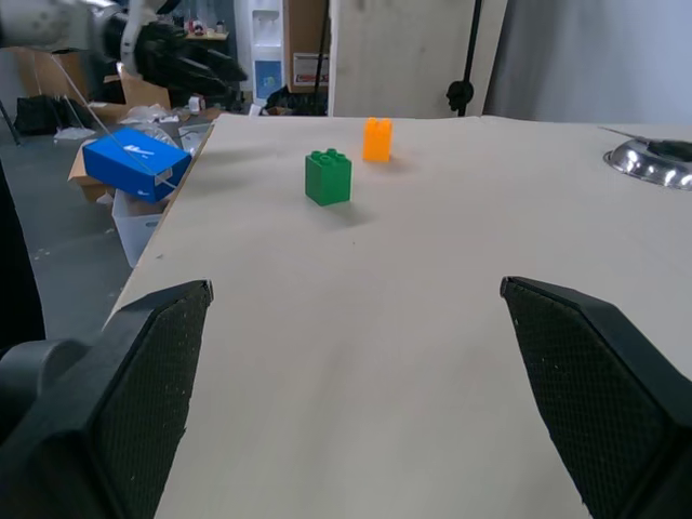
Teleop here, how wide is the green cube near (328, 170) so I can set the jaws? Answer in a sentence.
I'd put it at 0.042 m.
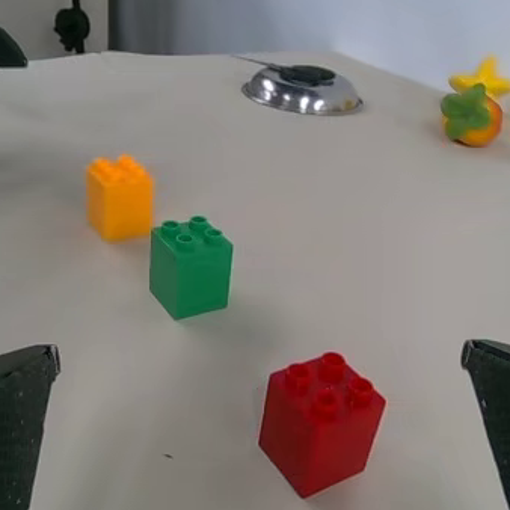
Teleop here, how wide is the red cube near (325, 411) so I can set the jaws? Answer in a sentence.
I'd put it at 0.050 m.
